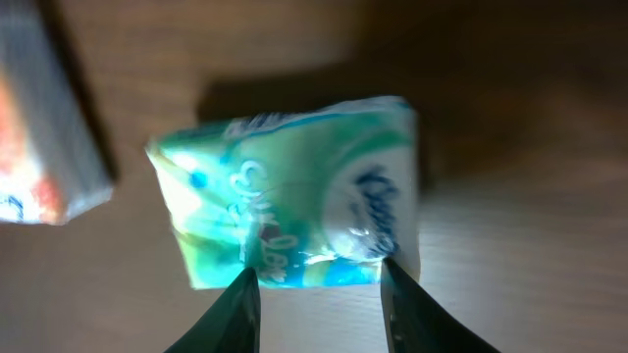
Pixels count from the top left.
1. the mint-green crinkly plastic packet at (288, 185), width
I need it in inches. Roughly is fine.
About 2 in.
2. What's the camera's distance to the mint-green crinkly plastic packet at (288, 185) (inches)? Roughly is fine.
3 in from the camera.
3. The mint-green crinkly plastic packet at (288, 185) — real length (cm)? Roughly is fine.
It's about 7 cm long.
